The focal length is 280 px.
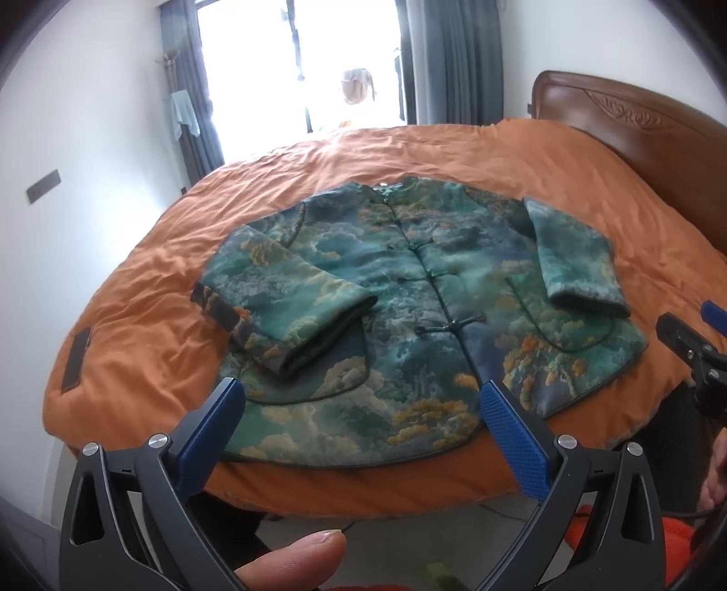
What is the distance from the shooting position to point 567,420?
0.224m

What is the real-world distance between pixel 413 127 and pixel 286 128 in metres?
1.689

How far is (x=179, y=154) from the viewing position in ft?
6.667

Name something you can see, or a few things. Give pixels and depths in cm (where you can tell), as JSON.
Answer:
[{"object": "orange bed", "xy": [455, 150], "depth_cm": 103.4}, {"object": "padded jacket", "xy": [410, 309]}]

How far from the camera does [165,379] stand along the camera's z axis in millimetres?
308

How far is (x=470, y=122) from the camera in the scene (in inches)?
85.28

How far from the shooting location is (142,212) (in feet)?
5.224

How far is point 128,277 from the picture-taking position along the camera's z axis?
19.39 inches

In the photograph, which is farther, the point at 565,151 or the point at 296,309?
the point at 565,151

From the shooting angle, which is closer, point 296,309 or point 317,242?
point 296,309

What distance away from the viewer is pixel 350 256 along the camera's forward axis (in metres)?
0.444

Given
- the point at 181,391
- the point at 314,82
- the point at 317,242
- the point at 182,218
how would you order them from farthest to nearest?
the point at 314,82, the point at 182,218, the point at 317,242, the point at 181,391

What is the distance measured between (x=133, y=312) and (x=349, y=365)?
1.424ft

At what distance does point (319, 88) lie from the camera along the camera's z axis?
2.343m

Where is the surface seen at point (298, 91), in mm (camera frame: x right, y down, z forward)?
(-598, -2118, 2189)

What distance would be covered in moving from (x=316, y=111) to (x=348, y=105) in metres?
0.359

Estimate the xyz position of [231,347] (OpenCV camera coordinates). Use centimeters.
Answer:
(-16.2, 5.5, 33.5)

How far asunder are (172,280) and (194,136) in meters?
2.469
